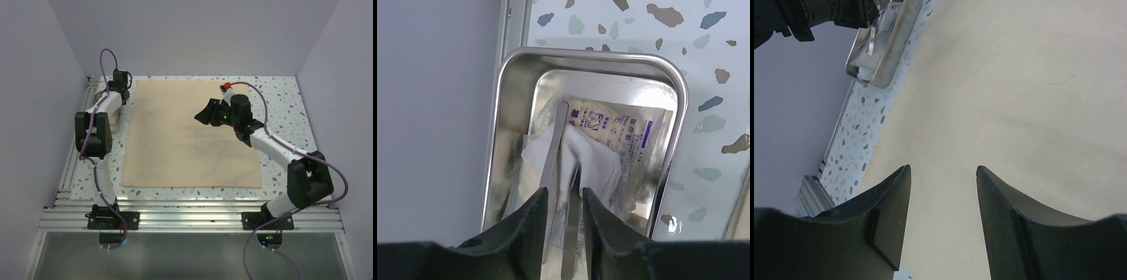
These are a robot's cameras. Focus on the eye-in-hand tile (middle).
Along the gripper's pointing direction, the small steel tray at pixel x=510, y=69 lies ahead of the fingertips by 11.2 cm.
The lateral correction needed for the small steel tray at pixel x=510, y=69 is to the left.
